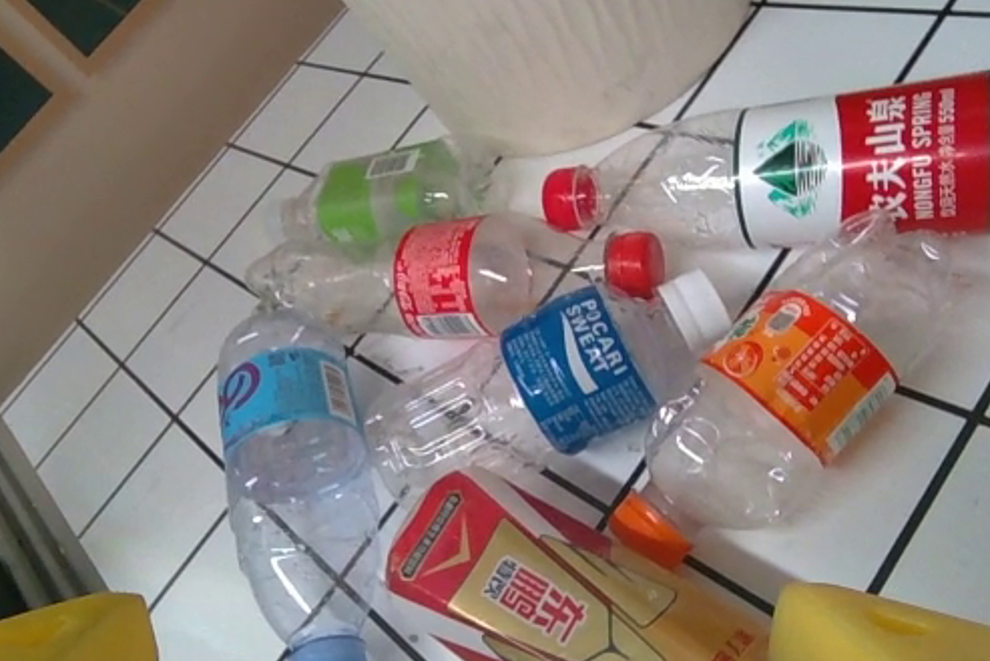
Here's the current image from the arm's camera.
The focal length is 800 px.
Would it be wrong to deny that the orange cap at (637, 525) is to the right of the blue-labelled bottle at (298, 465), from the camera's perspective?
Yes
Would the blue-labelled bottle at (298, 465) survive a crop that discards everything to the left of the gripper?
No
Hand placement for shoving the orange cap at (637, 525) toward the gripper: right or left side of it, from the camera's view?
Right
